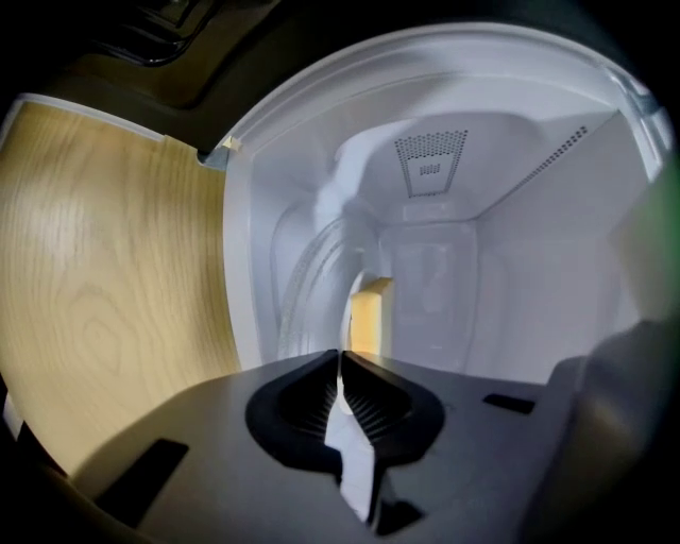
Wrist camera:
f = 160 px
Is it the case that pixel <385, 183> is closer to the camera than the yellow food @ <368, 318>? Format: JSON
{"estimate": false}
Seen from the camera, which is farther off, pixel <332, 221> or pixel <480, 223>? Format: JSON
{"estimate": "pixel <480, 223>"}
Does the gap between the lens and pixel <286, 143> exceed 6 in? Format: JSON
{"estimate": false}
